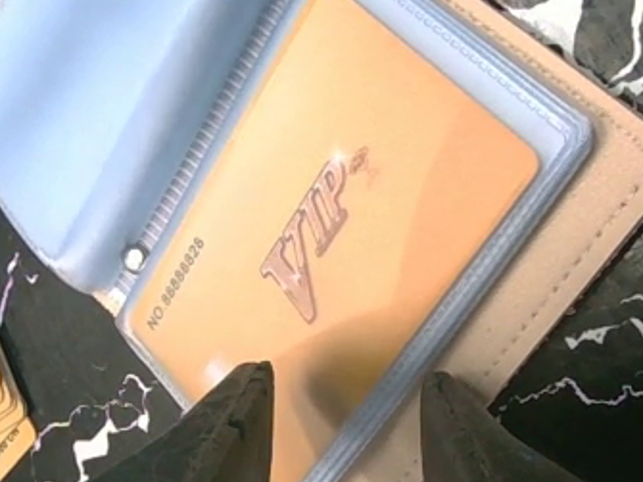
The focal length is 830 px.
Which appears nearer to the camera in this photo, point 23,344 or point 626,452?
point 626,452

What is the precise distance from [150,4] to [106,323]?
76 millimetres

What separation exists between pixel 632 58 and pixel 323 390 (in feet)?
0.258

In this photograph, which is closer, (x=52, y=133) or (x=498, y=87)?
(x=498, y=87)

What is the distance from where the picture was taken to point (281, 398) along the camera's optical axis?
0.160 meters

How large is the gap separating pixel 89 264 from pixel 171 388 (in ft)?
0.108

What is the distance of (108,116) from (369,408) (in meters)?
0.082

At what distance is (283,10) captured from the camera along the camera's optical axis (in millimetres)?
158

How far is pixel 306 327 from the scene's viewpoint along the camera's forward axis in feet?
0.511

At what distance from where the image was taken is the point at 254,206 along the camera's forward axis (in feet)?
0.528

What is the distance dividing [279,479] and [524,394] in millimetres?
52

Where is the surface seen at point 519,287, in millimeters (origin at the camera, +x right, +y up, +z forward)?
(33, -8, 137)

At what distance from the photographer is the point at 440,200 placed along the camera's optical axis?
0.139 metres

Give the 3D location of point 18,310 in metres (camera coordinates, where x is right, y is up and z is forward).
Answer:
(-0.079, -0.018, 0.219)

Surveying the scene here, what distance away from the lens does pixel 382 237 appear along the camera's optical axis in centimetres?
14.5

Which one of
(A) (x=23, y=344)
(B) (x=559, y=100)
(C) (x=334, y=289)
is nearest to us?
(B) (x=559, y=100)

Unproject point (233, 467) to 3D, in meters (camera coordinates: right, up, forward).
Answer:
(-0.011, -0.028, 0.103)

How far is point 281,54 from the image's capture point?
0.157 m

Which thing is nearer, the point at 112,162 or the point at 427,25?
the point at 427,25

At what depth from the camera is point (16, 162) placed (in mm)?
194

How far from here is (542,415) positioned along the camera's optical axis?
0.142 metres

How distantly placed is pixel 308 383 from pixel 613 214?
0.064 m

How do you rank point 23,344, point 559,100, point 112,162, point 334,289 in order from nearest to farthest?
1. point 559,100
2. point 334,289
3. point 112,162
4. point 23,344
